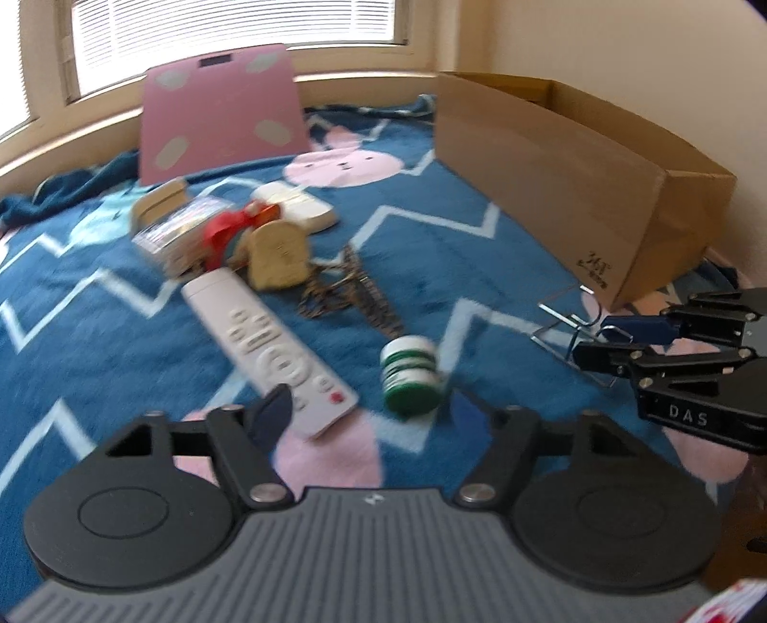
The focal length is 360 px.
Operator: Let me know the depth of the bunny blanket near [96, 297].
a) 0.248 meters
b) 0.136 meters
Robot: a)
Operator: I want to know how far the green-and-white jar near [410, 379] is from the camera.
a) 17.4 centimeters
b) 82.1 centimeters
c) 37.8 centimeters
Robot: a)
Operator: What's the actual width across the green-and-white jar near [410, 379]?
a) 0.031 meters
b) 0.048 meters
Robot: a)
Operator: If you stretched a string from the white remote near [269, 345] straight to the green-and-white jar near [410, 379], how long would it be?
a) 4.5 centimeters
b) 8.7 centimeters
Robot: b)
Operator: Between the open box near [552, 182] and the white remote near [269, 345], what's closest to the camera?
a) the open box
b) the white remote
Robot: b)
